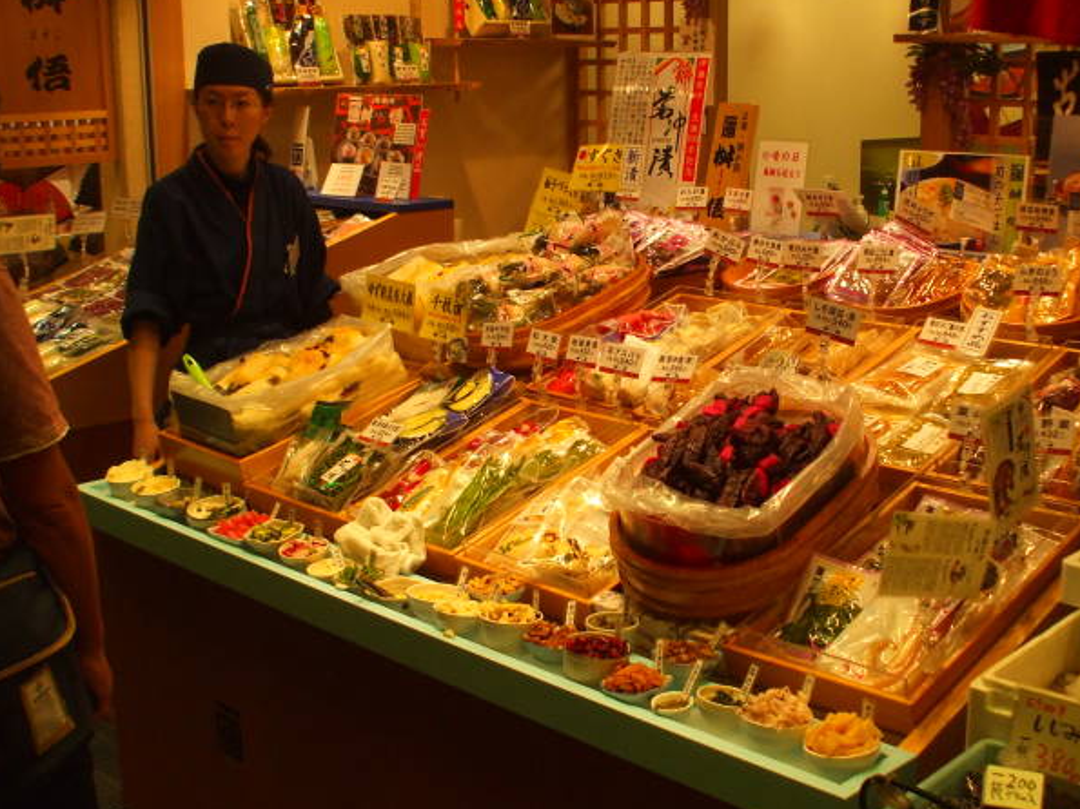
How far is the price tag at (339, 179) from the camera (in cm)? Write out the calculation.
Opposite edges: (324, 179), (362, 179)
Real span ≈ 17.4 cm
Span in pixels = 362 - 324 = 38 px
Focal length ≈ 1350 px
Distance from the camera = focal length * real span / span in pixels = 1350 * 17.4 / 38 = 618.2 cm
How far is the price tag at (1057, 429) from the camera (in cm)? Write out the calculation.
Opposite edges: (1057, 409), (1057, 454)
Real span ≈ 9.0 cm
Span in pixels = 454 - 409 = 45 px
Distance from the camera = focal length * real span / span in pixels = 1350 * 9.0 / 45 = 270.0 cm
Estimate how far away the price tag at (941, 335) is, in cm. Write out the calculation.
Opposite edges: (920, 330), (963, 337)
Real span ≈ 10.0 cm
Span in pixels = sqrt((963 - 920)^2 + (337 - 330)^2) = 44 px
Distance from the camera = focal length * real span / span in pixels = 1350 * 10.0 / 44 = 306.8 cm
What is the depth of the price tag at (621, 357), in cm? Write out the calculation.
Opposite edges: (598, 354), (644, 362)
Real span ≈ 11.2 cm
Span in pixels = sqrt((644 - 598)^2 + (362 - 354)^2) = 47 px
Distance from the camera = focal length * real span / span in pixels = 1350 * 11.2 / 47 = 321.7 cm
